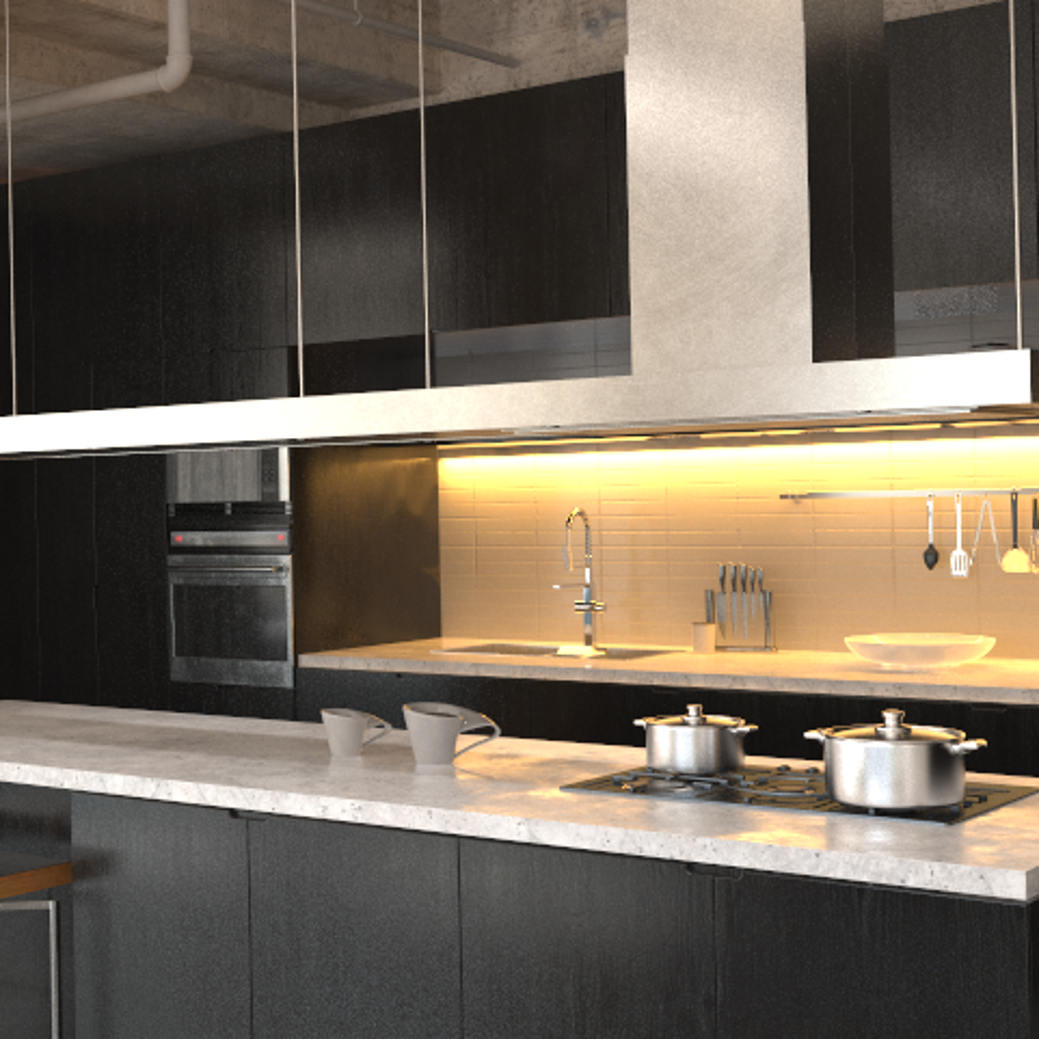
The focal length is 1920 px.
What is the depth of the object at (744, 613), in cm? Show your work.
Endpoints: (740, 563), (740, 647)
Actual size: about 32.1 cm
Size in the image = 647 - 563 = 84 px
Depth = focal length * actual size / size in the image = 1920 * 32.1 / 84 = 733.7 cm
